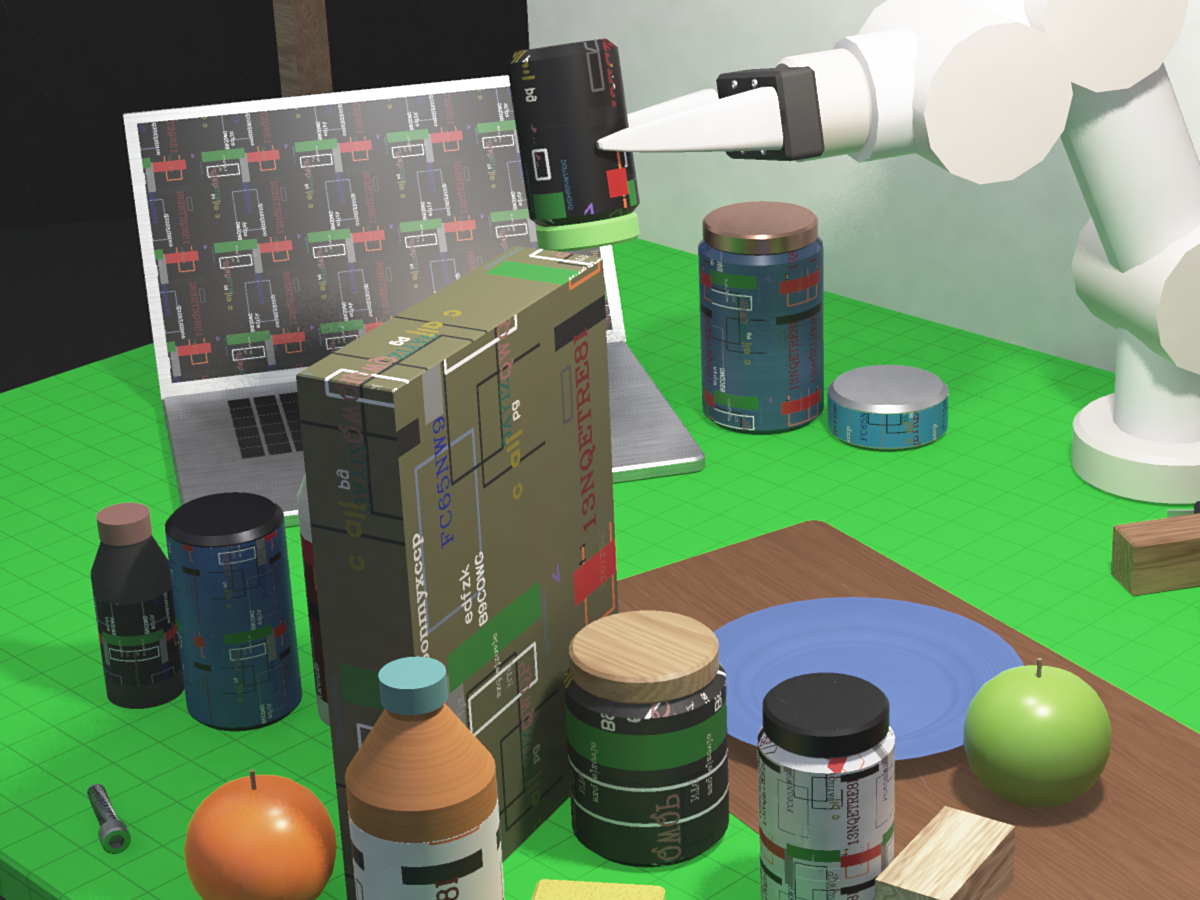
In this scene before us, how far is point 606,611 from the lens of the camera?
1.295 meters

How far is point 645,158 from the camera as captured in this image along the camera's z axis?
211.1cm

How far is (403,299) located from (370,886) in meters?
0.823

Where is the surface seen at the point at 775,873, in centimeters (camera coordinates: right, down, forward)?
(8.4, 20.2, 116.3)

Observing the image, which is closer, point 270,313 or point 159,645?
point 159,645

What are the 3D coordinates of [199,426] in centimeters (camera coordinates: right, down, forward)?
(-29.0, -1.7, 175.9)

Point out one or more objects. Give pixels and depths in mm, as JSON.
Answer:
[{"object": "can", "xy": [888, 408], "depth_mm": 1680}, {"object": "bolt", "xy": [108, 821], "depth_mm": 1261}]

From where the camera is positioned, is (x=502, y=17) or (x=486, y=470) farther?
(x=502, y=17)

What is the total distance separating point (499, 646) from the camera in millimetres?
1197

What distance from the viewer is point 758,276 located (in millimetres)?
1678

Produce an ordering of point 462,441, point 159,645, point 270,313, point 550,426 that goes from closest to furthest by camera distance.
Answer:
point 462,441 → point 550,426 → point 159,645 → point 270,313

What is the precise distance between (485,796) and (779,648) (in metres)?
0.370

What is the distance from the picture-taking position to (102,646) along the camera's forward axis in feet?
4.581

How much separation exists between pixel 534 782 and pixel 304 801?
0.130 metres

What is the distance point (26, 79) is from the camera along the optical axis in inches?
177.01

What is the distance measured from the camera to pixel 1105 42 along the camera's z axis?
4.757 feet

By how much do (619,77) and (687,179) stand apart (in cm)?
68.5

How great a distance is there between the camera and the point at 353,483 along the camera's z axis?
3.626 feet
